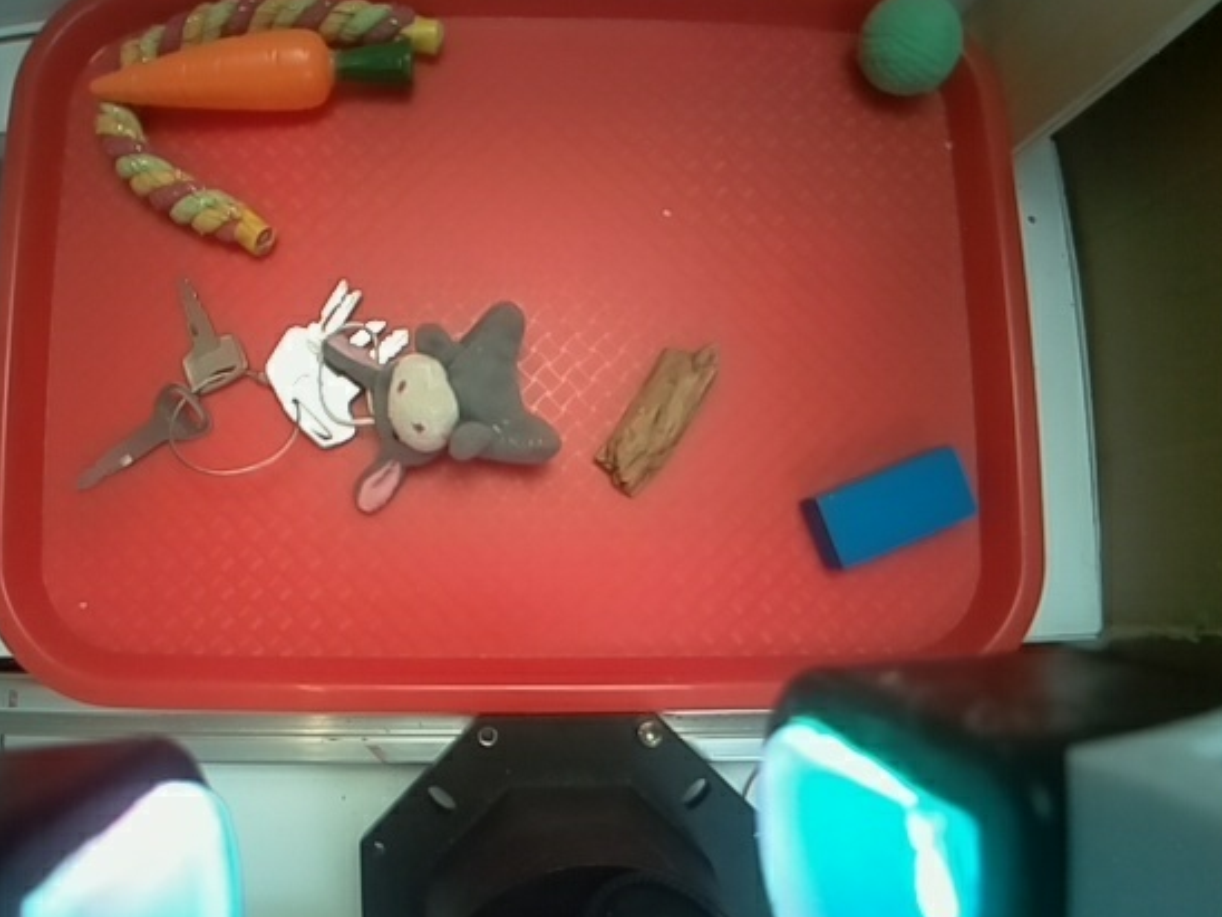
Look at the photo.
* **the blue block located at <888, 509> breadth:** 32 millimeters
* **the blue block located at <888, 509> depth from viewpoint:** 281 millimeters
